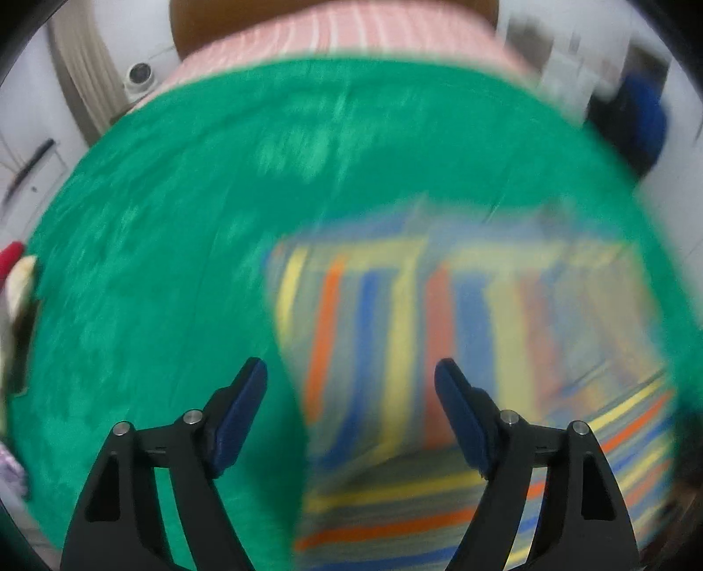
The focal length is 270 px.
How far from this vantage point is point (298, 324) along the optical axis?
17.7cm

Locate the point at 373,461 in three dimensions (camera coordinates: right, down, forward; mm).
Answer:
(13, 100, 135)

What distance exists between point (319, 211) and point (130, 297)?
198 mm

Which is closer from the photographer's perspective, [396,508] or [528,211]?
[396,508]

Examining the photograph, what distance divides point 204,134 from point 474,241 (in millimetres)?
406

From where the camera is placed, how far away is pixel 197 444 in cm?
6.0

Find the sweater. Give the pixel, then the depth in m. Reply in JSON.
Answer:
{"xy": [417, 351], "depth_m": 0.166}

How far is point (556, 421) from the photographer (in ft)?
0.441

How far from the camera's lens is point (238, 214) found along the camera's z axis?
0.766ft

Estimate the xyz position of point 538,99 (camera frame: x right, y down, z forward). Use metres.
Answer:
(0.497, -0.504, 0.449)

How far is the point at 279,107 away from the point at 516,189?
0.369 m

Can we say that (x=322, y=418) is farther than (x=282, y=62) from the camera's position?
No

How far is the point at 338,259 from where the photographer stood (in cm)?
20.4

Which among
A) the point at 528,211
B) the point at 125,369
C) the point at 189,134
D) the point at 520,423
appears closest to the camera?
the point at 520,423

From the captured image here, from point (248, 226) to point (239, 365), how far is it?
0.408 ft

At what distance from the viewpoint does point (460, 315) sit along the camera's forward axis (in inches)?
6.96

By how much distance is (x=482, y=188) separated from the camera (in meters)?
0.252

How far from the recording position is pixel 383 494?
12.3cm
